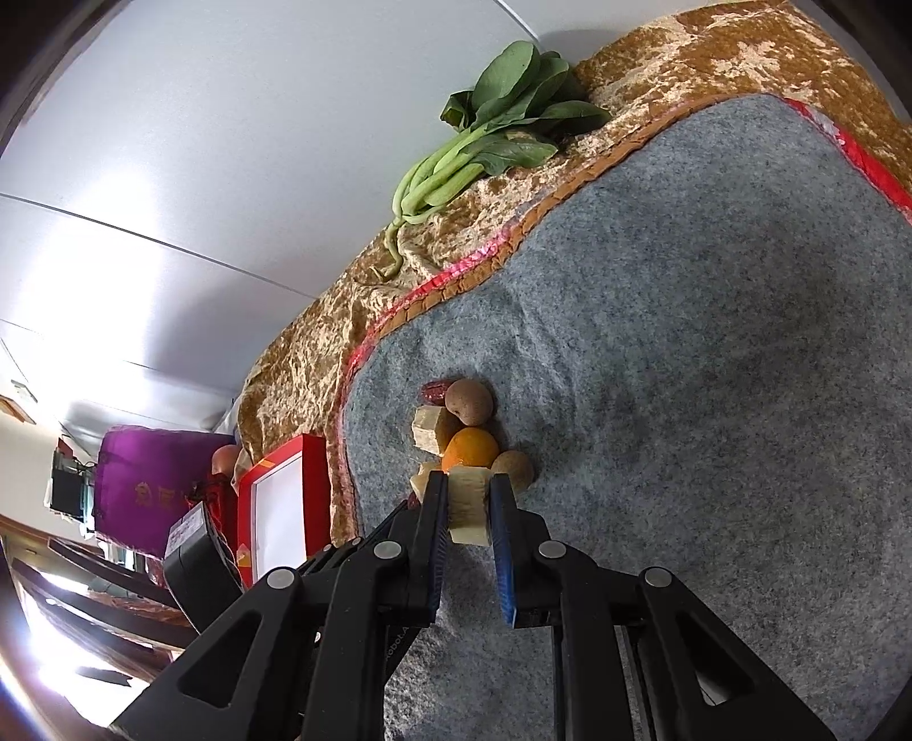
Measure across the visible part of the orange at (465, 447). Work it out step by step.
True size ~ 2.7 cm
Edges: (446, 449), (498, 446)
Size in pixels = sqrt((498 - 446)**2 + (449 - 446)**2) = 52 px
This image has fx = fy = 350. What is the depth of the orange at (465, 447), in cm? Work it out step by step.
Depth = focal length * true size / size in pixels = 350 * 2.7 / 52 = 18.2 cm
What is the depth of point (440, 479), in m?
0.112
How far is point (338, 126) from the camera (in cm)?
21.4
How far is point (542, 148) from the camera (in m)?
0.178
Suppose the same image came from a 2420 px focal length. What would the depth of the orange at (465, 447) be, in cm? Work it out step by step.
Depth = focal length * true size / size in pixels = 2420 * 2.7 / 52 = 125.7 cm
